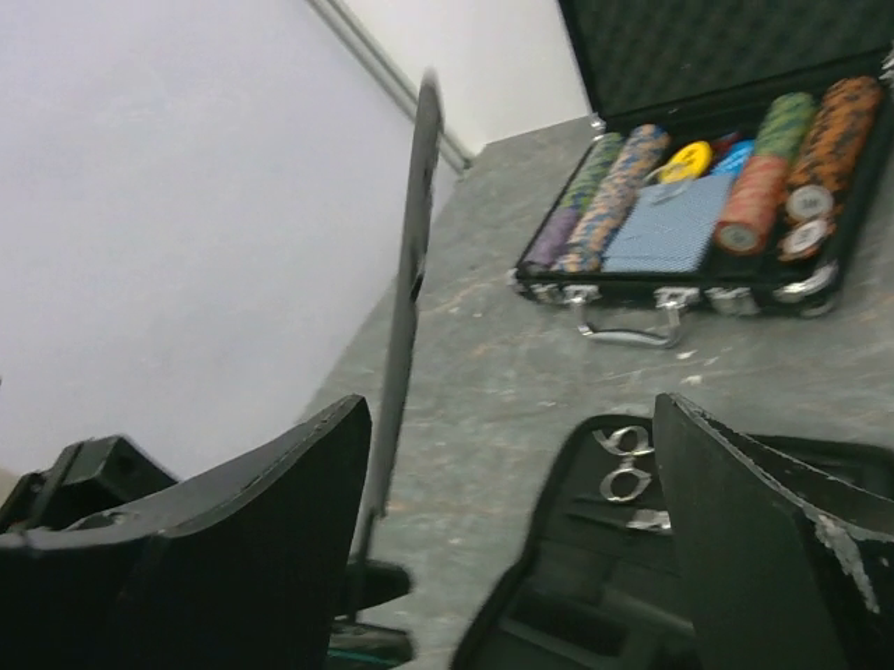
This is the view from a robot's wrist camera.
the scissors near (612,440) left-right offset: right by 6.7 centimetres
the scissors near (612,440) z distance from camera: 41.6 centimetres
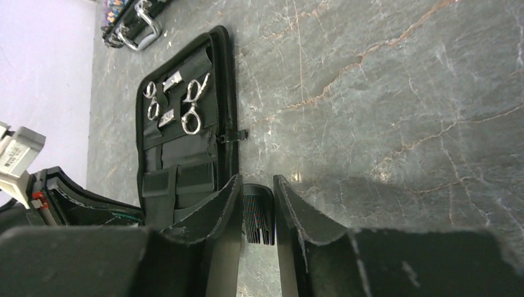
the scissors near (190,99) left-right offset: left by 7.1 centimetres
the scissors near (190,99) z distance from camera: 27.3 centimetres
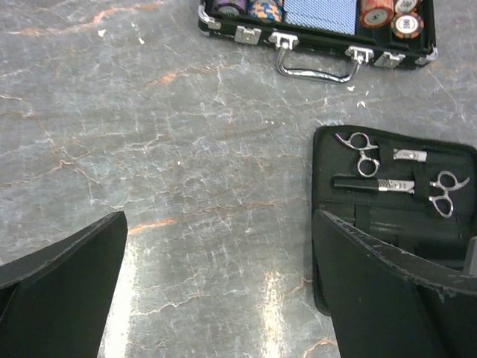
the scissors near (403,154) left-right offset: right by 21.9 centimetres
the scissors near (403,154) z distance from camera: 38.6 centimetres
